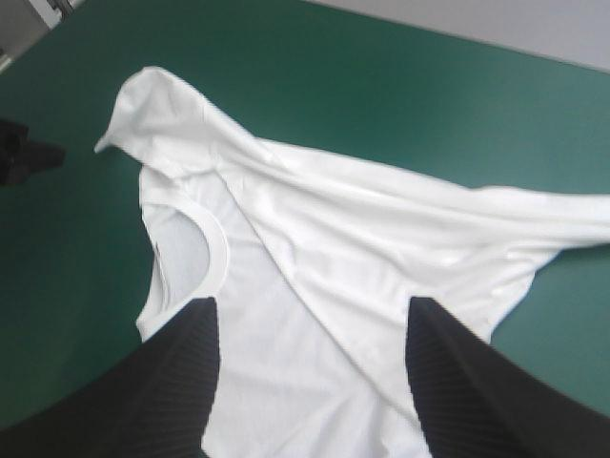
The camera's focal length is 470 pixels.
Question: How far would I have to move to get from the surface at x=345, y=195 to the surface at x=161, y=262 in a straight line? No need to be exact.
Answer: About 22 centimetres.

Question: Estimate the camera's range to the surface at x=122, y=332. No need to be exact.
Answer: About 51 centimetres.

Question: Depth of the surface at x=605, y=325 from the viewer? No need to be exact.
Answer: About 44 centimetres.

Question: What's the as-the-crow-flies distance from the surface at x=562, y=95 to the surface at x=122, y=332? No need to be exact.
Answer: About 59 centimetres.

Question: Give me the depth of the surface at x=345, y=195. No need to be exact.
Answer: About 53 centimetres.

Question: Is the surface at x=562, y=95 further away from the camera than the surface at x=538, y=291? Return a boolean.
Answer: True

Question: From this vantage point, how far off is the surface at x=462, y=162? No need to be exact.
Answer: About 56 centimetres.

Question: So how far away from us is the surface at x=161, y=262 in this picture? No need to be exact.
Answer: About 54 centimetres.

